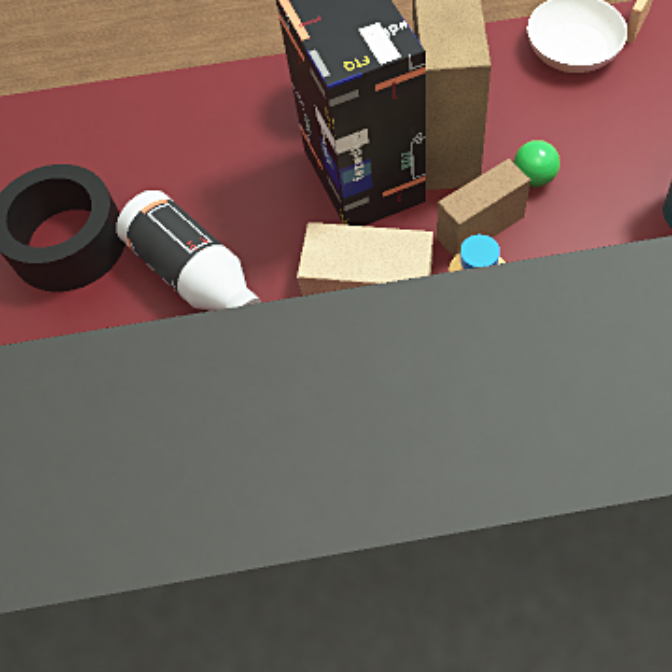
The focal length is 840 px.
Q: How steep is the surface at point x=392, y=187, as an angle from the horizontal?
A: 90°
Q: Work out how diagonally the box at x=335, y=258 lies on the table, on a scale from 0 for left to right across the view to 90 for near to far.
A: 8°
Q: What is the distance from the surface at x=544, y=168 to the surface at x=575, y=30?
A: 22 centimeters
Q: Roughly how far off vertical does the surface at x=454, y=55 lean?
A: 90°
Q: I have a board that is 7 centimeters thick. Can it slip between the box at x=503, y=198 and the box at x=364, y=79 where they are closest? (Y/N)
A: N
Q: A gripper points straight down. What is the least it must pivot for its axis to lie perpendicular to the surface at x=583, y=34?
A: 1°
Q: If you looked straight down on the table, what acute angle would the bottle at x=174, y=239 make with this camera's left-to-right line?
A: 46°
